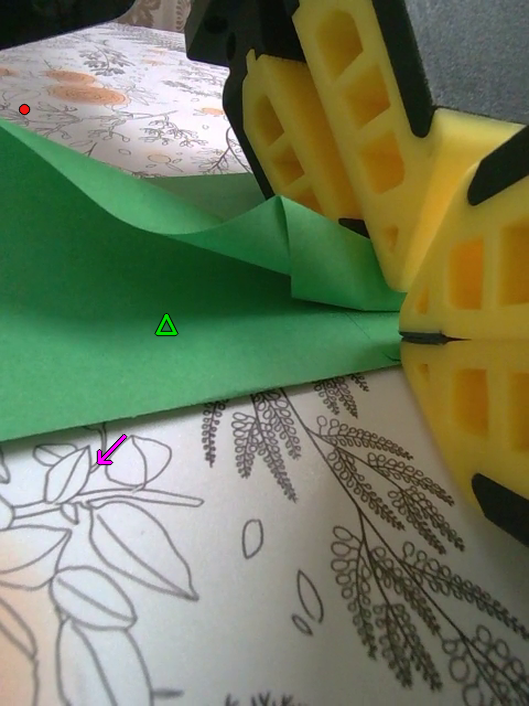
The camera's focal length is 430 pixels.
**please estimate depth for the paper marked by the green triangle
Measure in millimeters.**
82 mm.

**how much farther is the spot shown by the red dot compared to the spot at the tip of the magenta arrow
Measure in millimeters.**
124 mm.

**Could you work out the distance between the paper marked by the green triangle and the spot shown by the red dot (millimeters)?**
170 mm.

